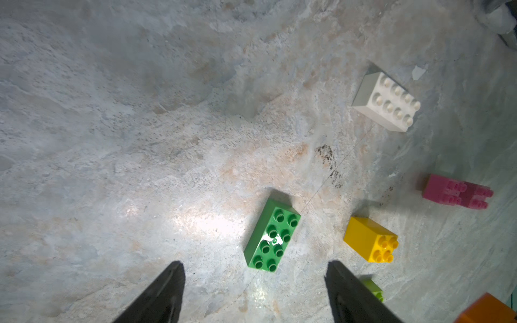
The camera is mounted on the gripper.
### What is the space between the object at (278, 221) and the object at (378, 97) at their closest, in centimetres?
11.3 centimetres

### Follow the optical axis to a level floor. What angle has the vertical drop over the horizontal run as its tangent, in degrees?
69°

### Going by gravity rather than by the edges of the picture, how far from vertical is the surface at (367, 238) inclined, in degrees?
0°

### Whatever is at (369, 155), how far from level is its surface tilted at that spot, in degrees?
0°

